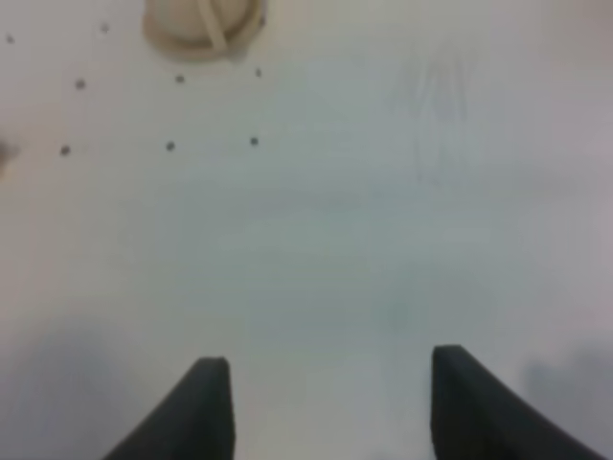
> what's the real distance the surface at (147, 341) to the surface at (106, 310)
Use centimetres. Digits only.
4.0
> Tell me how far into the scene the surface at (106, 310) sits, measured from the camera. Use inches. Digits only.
15.8
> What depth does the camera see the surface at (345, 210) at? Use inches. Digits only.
16.7
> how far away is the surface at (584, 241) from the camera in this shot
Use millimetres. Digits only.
397
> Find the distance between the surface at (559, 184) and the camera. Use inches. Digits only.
16.6
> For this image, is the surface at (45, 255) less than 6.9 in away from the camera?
No
